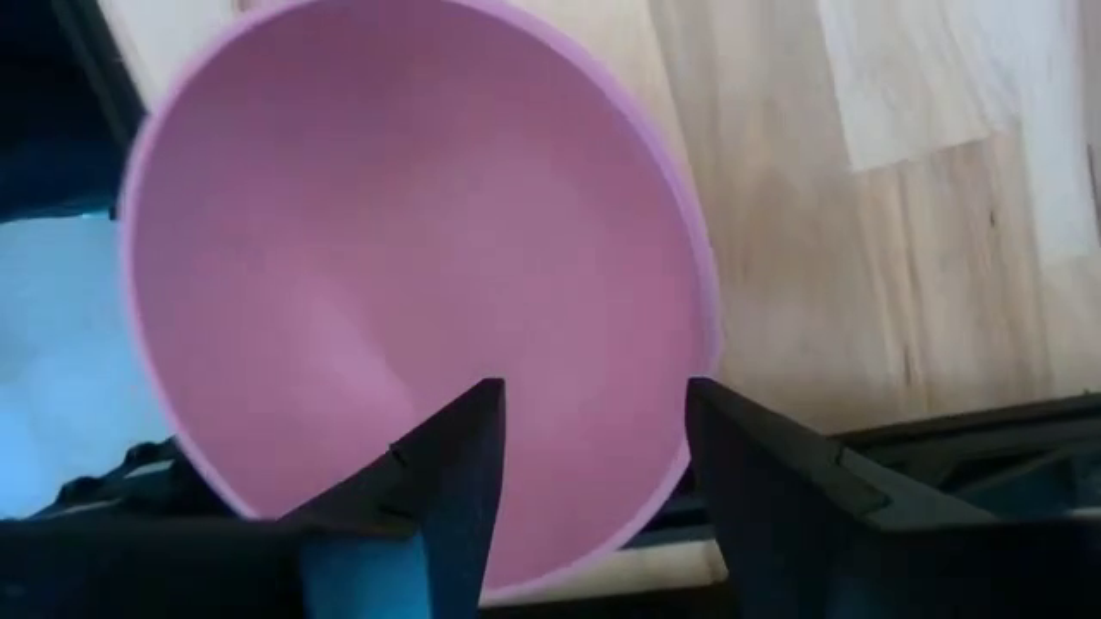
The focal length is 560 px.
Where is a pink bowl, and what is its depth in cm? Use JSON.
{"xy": [410, 212], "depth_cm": 18.3}
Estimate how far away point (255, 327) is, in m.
0.17
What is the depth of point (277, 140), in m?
0.15
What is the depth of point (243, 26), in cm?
12.0
